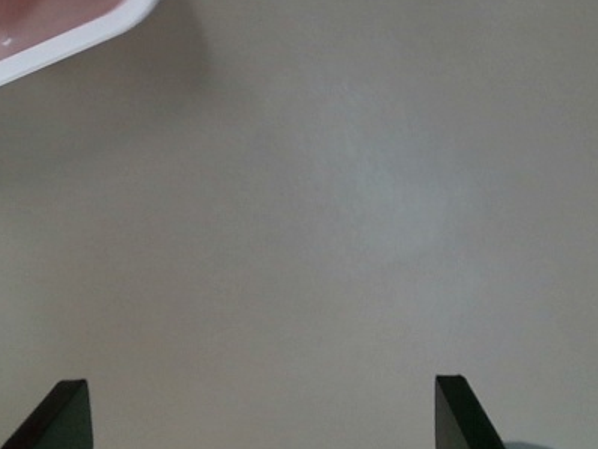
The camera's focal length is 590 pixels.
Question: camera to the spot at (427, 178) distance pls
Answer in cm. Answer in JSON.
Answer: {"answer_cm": 55.4}

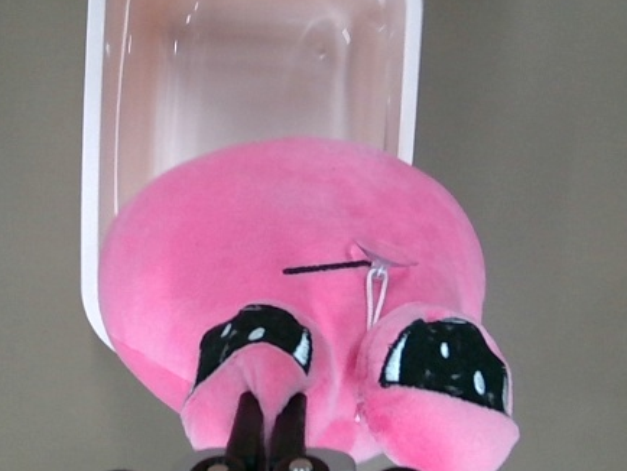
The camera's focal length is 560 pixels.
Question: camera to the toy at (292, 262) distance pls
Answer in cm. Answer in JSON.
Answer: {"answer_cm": 20.7}

